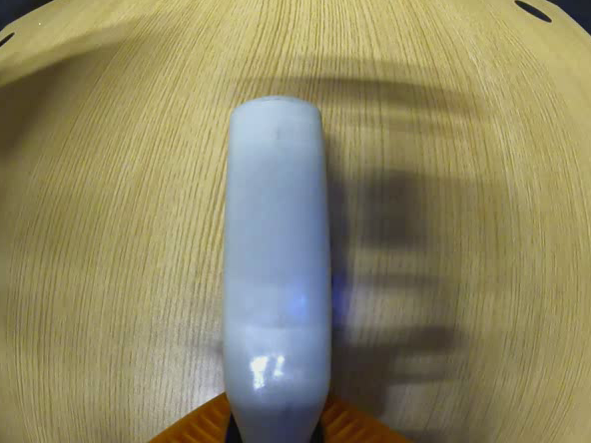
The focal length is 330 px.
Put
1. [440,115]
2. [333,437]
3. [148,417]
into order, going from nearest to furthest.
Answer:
[333,437] < [148,417] < [440,115]

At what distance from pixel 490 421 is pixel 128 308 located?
216 mm

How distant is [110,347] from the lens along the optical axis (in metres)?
0.14

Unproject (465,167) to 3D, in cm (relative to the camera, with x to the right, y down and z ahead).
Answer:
(9.8, -3.7, 16.4)

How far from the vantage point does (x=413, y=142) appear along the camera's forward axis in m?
0.17

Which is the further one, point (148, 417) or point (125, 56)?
point (125, 56)

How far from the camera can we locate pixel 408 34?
19.9 centimetres

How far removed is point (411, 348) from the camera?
13.6 centimetres

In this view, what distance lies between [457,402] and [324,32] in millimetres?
282

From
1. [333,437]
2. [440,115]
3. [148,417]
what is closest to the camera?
[333,437]

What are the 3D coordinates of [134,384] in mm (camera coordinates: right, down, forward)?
(-84, 97, 132)

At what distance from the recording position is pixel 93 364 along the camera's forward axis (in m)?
0.13

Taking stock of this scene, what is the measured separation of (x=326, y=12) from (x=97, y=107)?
0.20 meters

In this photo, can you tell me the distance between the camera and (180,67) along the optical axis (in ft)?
0.64

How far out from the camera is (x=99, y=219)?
0.522 feet

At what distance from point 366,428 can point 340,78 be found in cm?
20.8

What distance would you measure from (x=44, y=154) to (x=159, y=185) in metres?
0.11

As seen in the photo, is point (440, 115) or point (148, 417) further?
point (440, 115)

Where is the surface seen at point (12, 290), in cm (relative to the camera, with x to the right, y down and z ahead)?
(-18.9, 4.8, 14.7)

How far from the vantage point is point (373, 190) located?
16.0 centimetres

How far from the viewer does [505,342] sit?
0.14 meters

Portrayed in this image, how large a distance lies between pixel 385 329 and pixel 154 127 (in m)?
0.18

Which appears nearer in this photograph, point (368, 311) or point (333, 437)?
point (333, 437)
